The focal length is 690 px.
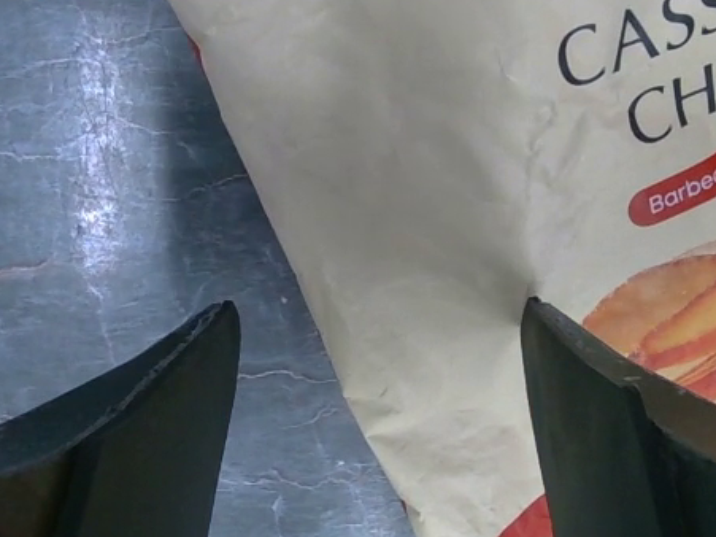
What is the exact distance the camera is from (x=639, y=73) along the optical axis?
0.422ft

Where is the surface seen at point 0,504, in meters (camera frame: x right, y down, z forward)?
(-0.030, 0.020, 0.059)

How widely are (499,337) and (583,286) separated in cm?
2.2

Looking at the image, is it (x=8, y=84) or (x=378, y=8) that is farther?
(x=8, y=84)

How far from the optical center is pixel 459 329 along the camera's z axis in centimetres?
15.4

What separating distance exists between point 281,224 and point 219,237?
0.025 m

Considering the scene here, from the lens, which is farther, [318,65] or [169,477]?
[318,65]

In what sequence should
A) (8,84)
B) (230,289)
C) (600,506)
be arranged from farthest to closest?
1. (230,289)
2. (8,84)
3. (600,506)

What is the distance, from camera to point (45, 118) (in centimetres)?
14.7

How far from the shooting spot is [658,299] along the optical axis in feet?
0.498

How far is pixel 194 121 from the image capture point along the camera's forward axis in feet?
0.496

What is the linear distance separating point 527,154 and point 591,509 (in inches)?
2.56

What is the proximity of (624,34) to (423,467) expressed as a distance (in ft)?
0.354

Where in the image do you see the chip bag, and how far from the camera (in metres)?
(658, 91), 0.131 metres

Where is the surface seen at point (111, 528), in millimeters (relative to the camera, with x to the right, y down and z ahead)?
(-29, 30, 82)

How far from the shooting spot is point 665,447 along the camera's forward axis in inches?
2.98

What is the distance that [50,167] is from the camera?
15.1cm

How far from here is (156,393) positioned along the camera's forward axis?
0.319 feet
